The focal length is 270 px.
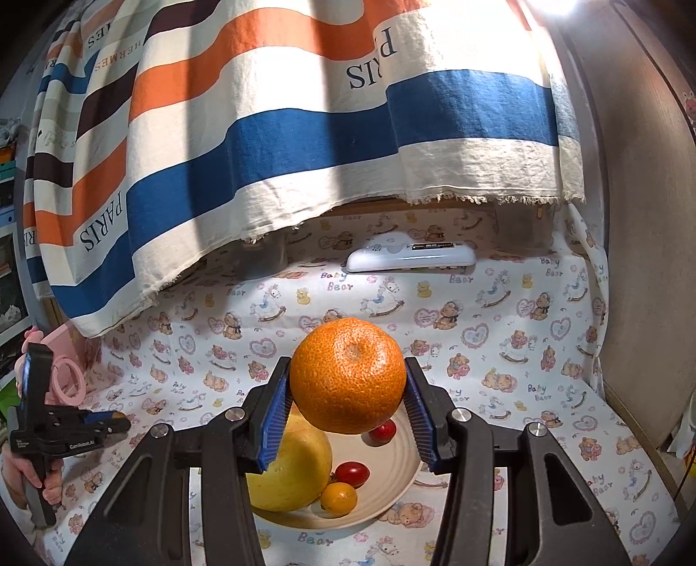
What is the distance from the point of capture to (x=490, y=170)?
17.9 cm

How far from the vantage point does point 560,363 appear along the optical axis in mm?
270

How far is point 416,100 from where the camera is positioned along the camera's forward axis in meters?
0.181

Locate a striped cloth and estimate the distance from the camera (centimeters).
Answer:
[305, 144], 22.3 centimeters

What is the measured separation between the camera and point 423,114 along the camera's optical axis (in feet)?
0.602

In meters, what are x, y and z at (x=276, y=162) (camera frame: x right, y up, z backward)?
(-0.062, 0.113, -0.205)

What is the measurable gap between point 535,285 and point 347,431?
0.945 feet

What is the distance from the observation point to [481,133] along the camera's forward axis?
16.7 centimetres

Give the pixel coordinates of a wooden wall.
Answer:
(635, 261)

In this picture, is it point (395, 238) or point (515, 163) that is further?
point (395, 238)

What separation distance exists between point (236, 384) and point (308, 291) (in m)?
0.182

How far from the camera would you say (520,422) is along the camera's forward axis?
0.753 ft

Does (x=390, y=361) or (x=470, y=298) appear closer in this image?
(x=390, y=361)

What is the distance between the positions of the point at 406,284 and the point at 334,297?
0.256 feet

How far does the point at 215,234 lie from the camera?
0.863 ft

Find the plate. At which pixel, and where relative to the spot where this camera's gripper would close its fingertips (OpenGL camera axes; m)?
(405,470), offset (0.047, -0.114, -0.058)

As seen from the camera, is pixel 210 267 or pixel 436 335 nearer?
pixel 436 335

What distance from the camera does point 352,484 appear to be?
174mm

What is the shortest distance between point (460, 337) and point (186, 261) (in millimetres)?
320

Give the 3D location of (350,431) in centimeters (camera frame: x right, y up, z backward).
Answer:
(0.1, -5.5, -9.6)

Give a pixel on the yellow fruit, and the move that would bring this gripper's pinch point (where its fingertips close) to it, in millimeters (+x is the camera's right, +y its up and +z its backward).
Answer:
(292, 470), offset (-38, -80, -15)
